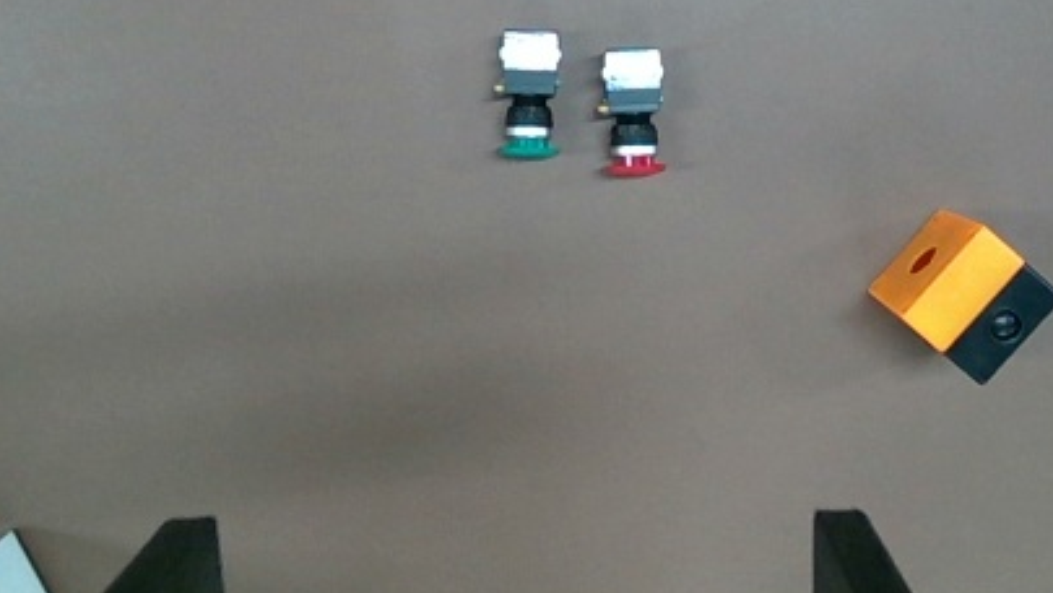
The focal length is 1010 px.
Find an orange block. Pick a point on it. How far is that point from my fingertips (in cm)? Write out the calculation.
Where the fingertips would meet: pixel (519, 531), depth ≈ 16.4 cm
Orange block: pixel (939, 284), depth ≈ 57.8 cm
Ahead = object depth − fingertip depth = 57.8 − 16.4 = 41.4 cm
Right of the fingertips ≈ 21.5 cm
Down from the fingertips ≈ 0.9 cm
Distance = √(ahead² + right² + down²) = √(41.4² + 21.5² + 0.9²) = 46.7 cm
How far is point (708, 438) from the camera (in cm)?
66.6
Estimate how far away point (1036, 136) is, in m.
0.645
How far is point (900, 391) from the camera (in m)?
0.663
